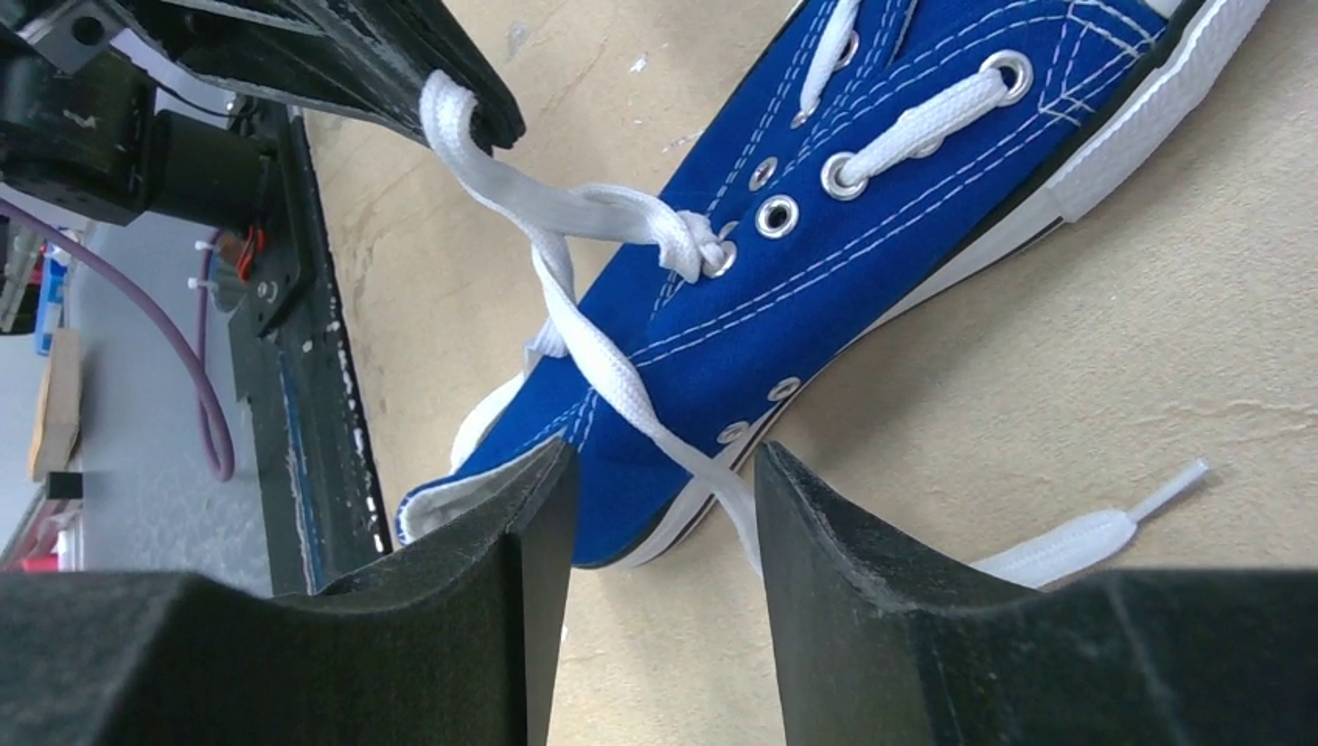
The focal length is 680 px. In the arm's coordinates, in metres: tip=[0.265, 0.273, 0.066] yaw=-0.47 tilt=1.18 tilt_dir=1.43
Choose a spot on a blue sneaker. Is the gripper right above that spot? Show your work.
Blue sneaker: pixel (931, 125)
Going straight down, the gripper lands at: (688, 454)
Offset right in the picture ≈ 0.060 m
Offset up in the picture ≈ 0.060 m
Picture right, in the arm's axes = (cos(yaw), sin(yaw)) = (cos(-0.47), sin(-0.47)) = (0.892, -0.453)
Picture up, in the arm's axes = (-sin(yaw), cos(yaw)) = (0.453, 0.892)
Move = offset right × picture right + offset up × picture up = 0.060 × (0.892, -0.453) + 0.060 × (0.453, 0.892) = (0.081, 0.026) m
Goal = tip + move = (0.265, 0.273) + (0.081, 0.026) = (0.346, 0.299) m
Distance to move = √(0.081² + 0.026²) = 0.085 m
Lined up (within 0.02 m)? 0.085 ≥ 0.02, so no
